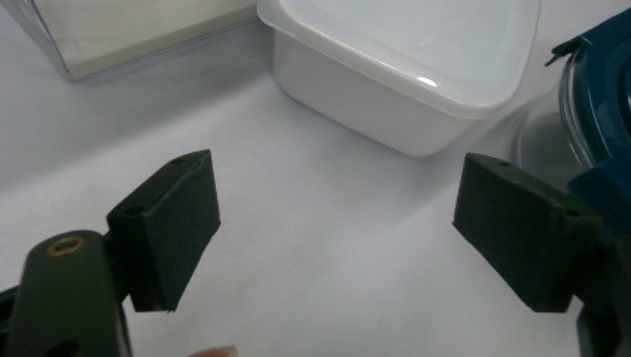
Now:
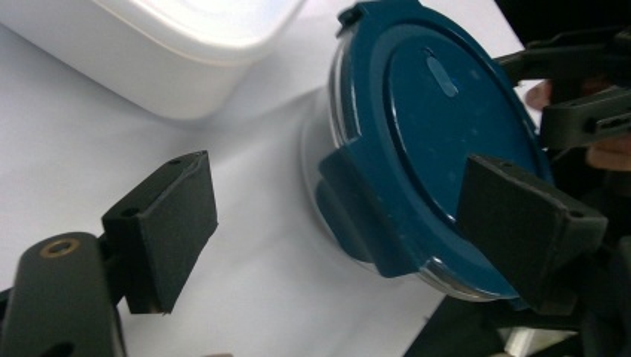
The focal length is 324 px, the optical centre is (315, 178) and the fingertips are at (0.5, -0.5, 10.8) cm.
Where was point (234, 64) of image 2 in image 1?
[483, 117]
